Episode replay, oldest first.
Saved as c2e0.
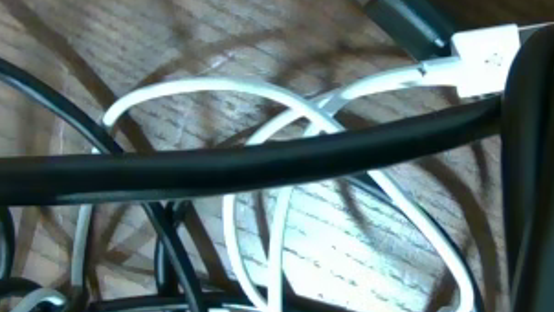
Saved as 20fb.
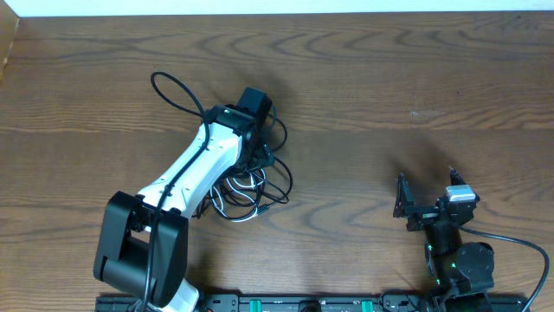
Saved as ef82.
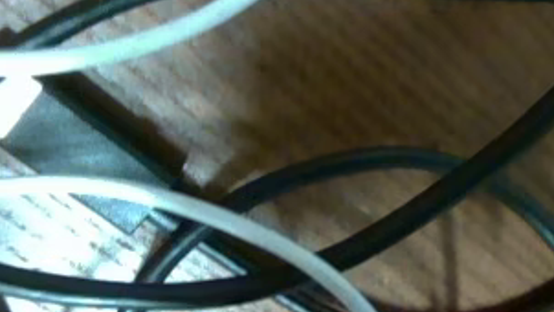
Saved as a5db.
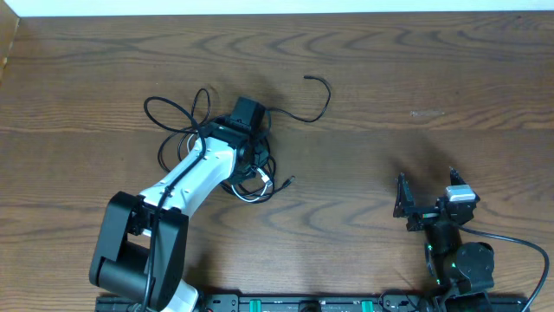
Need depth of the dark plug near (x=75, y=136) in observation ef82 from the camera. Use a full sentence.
Along the camera's viewing axis, the dark plug near (x=75, y=136) in observation ef82 is 4.3 inches out.
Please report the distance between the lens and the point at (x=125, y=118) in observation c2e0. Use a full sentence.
The point at (x=125, y=118) in observation c2e0 appears at a camera distance of 6.2 inches.
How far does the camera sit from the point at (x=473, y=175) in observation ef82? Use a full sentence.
The point at (x=473, y=175) in observation ef82 is at a depth of 4.4 inches.
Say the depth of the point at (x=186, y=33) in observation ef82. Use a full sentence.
The point at (x=186, y=33) in observation ef82 has a depth from the camera of 4.1 inches.
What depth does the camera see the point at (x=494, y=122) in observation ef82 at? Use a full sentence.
The point at (x=494, y=122) in observation ef82 lies at roughly 4.5 inches from the camera.
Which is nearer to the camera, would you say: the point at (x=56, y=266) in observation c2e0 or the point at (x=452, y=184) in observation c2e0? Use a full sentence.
Comparing the point at (x=56, y=266) in observation c2e0 and the point at (x=452, y=184) in observation c2e0, the smaller distance from the camera belongs to the point at (x=452, y=184) in observation c2e0.
